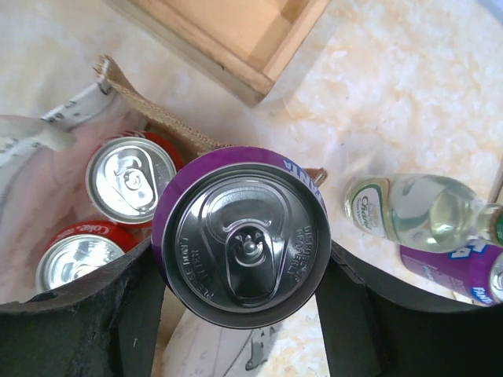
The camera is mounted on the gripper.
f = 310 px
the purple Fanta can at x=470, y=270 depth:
26.9 centimetres
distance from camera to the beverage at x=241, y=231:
10.1 centimetres
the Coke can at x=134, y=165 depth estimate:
18.6 centimetres
